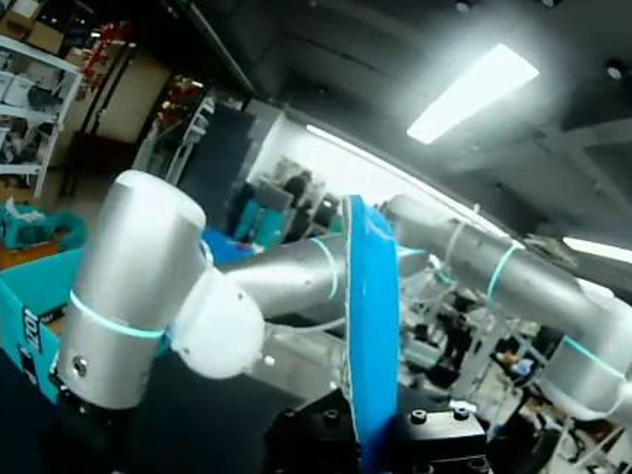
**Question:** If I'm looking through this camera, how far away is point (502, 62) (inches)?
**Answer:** Approximately 54.9 in.

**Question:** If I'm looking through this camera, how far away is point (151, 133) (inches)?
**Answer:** Approximately 147.1 in.

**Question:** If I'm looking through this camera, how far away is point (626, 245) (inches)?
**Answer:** Approximately 111.5 in.

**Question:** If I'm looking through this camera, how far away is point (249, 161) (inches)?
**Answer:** Approximately 74.9 in.

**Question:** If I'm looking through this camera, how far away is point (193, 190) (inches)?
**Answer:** Approximately 74.0 in.

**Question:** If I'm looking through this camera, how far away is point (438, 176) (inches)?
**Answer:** Approximately 182.5 in.

